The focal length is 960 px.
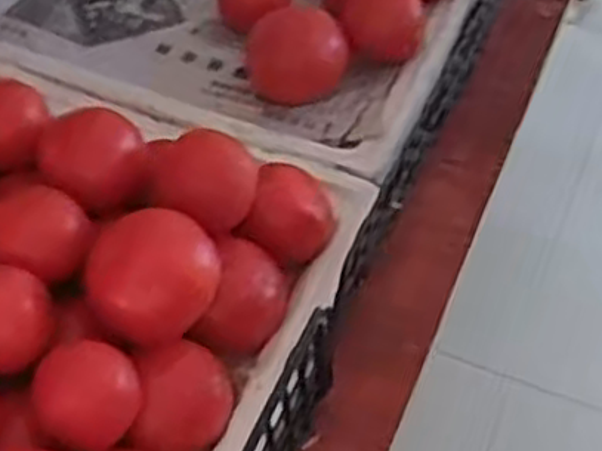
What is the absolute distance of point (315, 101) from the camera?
857 millimetres

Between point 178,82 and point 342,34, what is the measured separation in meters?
0.15

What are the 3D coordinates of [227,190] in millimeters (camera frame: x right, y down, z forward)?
(-51, -24, 653)

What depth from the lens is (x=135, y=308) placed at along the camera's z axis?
1.945 ft

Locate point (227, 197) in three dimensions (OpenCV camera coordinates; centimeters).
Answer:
(-5.1, -1.9, 65.1)

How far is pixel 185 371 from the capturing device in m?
0.60

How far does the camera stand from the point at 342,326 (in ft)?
2.25

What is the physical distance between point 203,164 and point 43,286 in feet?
0.47

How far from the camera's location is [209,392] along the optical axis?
1.976ft

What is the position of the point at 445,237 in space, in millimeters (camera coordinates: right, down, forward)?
(113, 9, 790)

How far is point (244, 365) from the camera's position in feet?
2.11

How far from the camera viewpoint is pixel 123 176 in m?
0.66

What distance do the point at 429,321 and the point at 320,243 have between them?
3.98 inches

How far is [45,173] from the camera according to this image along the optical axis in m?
0.66

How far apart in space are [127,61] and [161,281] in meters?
0.34

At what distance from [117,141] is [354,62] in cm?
26.1

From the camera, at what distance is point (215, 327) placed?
638 millimetres
